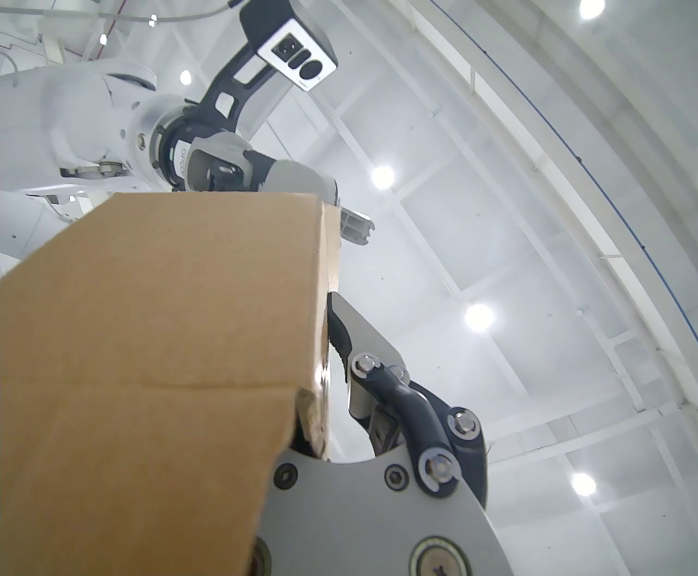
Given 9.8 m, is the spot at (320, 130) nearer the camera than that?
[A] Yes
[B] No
A
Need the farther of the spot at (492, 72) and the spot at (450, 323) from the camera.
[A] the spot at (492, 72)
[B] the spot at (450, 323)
B
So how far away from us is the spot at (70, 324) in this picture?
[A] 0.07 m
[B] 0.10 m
A
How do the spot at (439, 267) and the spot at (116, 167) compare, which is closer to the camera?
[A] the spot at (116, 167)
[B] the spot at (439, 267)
A
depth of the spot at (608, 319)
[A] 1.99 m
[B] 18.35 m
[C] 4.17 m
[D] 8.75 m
C
